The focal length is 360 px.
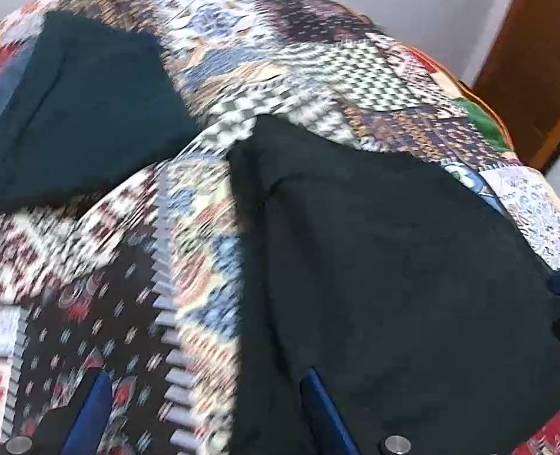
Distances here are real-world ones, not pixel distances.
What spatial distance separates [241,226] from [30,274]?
0.594 ft

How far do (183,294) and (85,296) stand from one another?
8.9cm

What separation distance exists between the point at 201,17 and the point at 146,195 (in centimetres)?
51.1

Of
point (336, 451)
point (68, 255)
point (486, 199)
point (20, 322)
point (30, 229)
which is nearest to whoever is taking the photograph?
point (336, 451)

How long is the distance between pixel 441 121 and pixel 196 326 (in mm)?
502

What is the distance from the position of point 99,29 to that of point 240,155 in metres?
0.366

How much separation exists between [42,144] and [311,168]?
26.9cm

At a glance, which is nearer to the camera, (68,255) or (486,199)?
(68,255)

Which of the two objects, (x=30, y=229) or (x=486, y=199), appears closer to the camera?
(x=30, y=229)

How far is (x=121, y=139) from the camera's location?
327 mm

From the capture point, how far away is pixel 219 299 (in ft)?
0.565

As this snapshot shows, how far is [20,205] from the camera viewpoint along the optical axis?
268 millimetres

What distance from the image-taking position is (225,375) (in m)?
0.141

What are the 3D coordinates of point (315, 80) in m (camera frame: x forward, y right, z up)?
(0.424, 0.050, 0.182)

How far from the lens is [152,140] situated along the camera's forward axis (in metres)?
0.321

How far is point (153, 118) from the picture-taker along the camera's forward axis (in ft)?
1.165

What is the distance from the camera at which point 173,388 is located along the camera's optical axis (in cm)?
13.9

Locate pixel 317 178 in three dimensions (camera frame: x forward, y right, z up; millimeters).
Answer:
(197, 21, 27)

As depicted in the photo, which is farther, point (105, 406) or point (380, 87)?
point (380, 87)

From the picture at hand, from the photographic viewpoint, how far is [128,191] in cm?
28.8

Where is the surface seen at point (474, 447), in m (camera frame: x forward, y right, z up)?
(0.117, 0.089, -0.086)

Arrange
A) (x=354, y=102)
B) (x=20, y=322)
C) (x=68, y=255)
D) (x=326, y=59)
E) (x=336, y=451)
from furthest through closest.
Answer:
1. (x=326, y=59)
2. (x=354, y=102)
3. (x=68, y=255)
4. (x=20, y=322)
5. (x=336, y=451)

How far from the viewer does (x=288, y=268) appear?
0.159 metres
